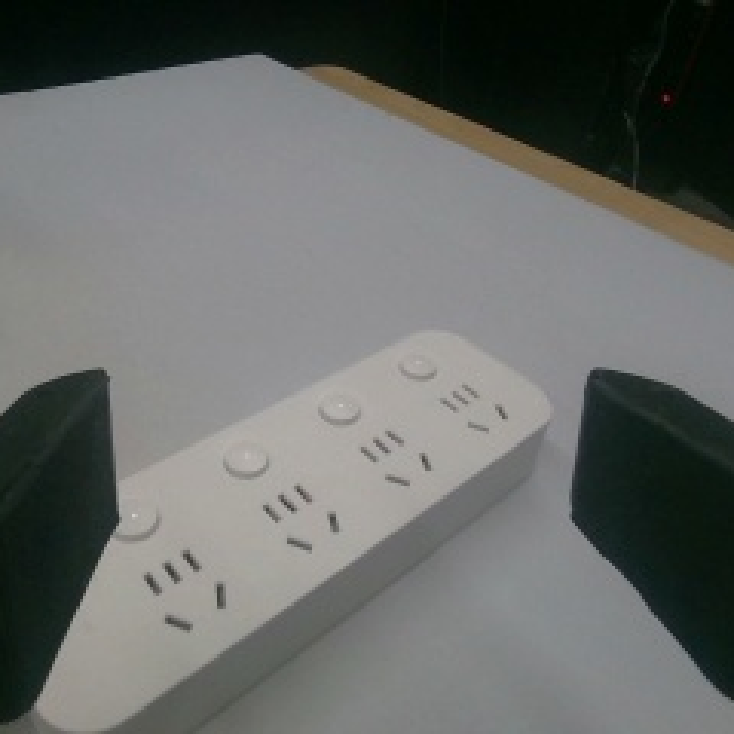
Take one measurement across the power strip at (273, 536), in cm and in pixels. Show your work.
True size ≈ 7.1 cm
Endpoints: (202, 441), (335, 620)
Apparent size = √((335 - 202)² + (620 - 441)²) = 223 px
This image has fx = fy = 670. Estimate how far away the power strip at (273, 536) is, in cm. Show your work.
Depth = focal length × true size / apparent size = 670 × 7.1 / 223 = 21.3 cm
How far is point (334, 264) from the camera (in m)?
0.380
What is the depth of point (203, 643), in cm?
17.1
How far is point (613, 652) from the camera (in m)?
0.210
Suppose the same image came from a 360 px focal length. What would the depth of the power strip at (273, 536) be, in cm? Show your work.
Depth = focal length × true size / apparent size = 360 × 7.1 / 223 = 11.5 cm
